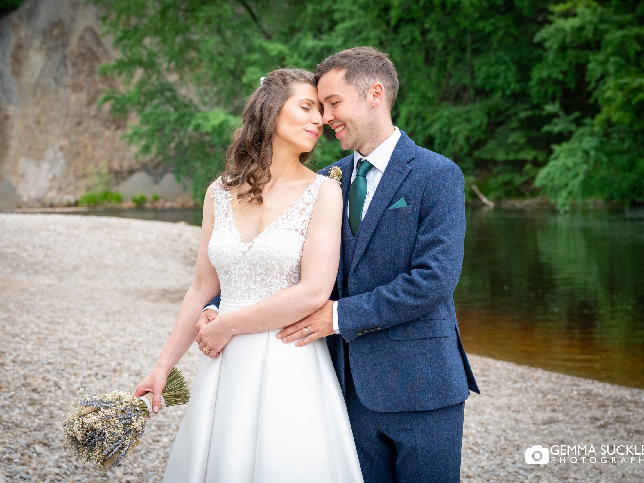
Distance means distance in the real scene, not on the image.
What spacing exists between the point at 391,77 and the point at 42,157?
3380cm

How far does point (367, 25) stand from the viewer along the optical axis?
2266 cm

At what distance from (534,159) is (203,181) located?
13.9 metres

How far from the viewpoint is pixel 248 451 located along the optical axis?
2089 millimetres

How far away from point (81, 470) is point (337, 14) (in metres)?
21.1

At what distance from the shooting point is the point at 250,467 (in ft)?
6.81

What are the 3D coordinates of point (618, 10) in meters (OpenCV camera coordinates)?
(9.07, -7.07, 18.76)

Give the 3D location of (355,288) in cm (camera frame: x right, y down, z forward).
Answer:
(12, 17, 218)

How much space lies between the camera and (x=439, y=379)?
2.12 meters

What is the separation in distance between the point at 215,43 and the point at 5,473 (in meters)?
22.2

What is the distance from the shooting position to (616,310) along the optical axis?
27.4ft

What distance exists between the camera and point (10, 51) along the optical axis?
31685mm

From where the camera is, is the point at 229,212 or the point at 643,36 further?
the point at 643,36

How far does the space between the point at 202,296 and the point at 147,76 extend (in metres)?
24.3

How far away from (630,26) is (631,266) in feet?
32.6

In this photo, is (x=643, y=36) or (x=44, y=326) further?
(x=643, y=36)

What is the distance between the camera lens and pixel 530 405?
5233mm

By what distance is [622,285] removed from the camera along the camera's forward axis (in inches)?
381

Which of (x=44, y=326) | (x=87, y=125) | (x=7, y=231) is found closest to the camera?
(x=44, y=326)

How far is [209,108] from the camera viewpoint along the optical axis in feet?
89.9

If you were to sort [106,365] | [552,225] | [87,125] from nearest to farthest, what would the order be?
[106,365] → [552,225] → [87,125]

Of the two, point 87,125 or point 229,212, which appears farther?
point 87,125

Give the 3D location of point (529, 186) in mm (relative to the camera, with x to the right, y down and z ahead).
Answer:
(8845, -2336, 26057)
